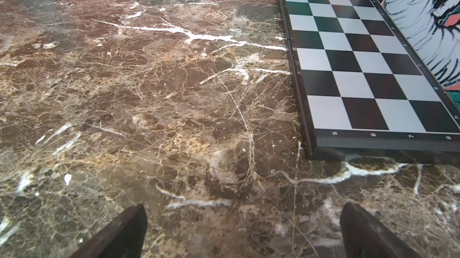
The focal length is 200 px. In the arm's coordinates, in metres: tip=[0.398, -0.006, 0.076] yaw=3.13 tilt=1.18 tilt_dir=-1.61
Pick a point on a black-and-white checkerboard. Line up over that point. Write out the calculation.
Black-and-white checkerboard: pixel (360, 62)
Where the gripper would land: (235, 240)
Error right in the picture ≈ 0.119 m
Error up in the picture ≈ 0.136 m
Picture right, in the arm's axes = (cos(yaw), sin(yaw)) = (cos(3.13), sin(3.13)) = (-1.000, 0.012)
Picture up, in the arm's axes = (-sin(yaw), cos(yaw)) = (-0.012, -1.000)
Move = error right × picture right + error up × picture up = 0.119 × (-1.000, 0.012) + 0.136 × (-0.012, -1.000) = (-0.121, -0.135) m
New position = tip + move = (0.398, -0.006) + (-0.121, -0.135) = (0.277, -0.141) m
Distance to move = √((-0.121)² + (-0.135)²) = 0.181 m
Lined up before moving (within 0.02 m)? 0.181 ≥ 0.02, so no
